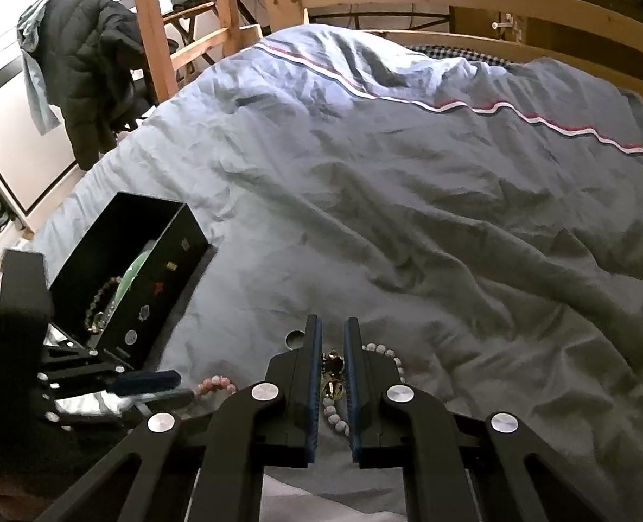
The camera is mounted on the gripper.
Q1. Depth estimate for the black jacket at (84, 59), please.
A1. 886 millimetres.

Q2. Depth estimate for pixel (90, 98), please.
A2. 1022 millimetres.

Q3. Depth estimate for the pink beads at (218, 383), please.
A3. 250 millimetres.

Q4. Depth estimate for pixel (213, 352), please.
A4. 274 millimetres.

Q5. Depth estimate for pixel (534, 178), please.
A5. 290 millimetres.

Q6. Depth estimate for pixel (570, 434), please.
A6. 149 millimetres.

